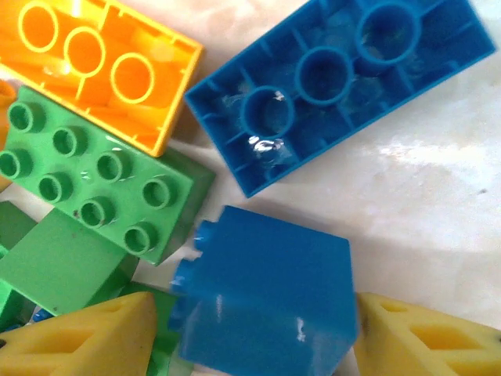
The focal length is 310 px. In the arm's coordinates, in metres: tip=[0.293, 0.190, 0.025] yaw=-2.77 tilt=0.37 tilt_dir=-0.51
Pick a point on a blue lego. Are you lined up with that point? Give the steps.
Blue lego: at (343, 62)
Spot straight below the gripper: (252, 307)
Offset right in the image ≈ 0.022 m
Offset up in the image ≈ 0.069 m
Image right, in the arm's axes = (cos(yaw), sin(yaw)) = (cos(-2.77), sin(-2.77)) = (-0.932, -0.363)
Image up, in the arm's axes = (-sin(yaw), cos(yaw)) = (0.363, -0.932)
Move = offset right × image right + offset up × image up = 0.022 × (-0.932, -0.363) + 0.069 × (0.363, -0.932) = (0.005, -0.072) m
Target = tip + move = (0.293, 0.190) + (0.005, -0.072) = (0.298, 0.118) m
Length of the move = √(0.005² + (-0.072)²) = 0.072 m
Lined up (within 0.02 m)? 0.072 ≥ 0.02, so no
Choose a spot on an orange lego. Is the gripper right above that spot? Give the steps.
Orange lego: at (108, 63)
Spot straight below the gripper: (252, 307)
Offset right in the image ≈ -0.043 m
Offset up in the image ≈ 0.072 m
Image right, in the arm's axes = (cos(yaw), sin(yaw)) = (cos(-2.77), sin(-2.77)) = (-0.932, -0.363)
Image up, in the arm's axes = (-sin(yaw), cos(yaw)) = (0.363, -0.932)
Move = offset right × image right + offset up × image up = -0.043 × (-0.932, -0.363) + 0.072 × (0.363, -0.932) = (0.066, -0.051) m
Target = tip + move = (0.293, 0.190) + (0.066, -0.051) = (0.359, 0.139) m
Length of the move = √(0.066² + (-0.051)²) = 0.083 m
Lined up (within 0.02 m)? 0.083 ≥ 0.02, so no
